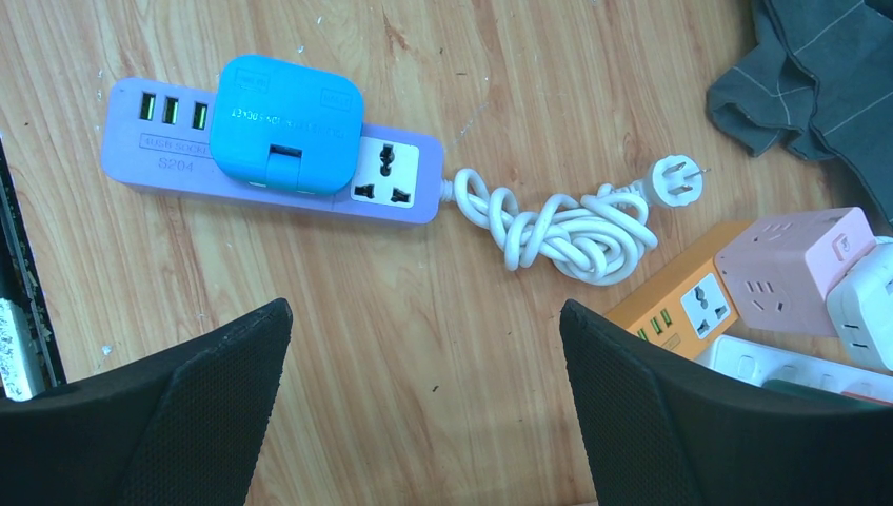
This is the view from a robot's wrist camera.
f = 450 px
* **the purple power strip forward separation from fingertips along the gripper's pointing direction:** 84 millimeters
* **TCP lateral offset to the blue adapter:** left 66 millimeters
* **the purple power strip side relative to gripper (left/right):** left
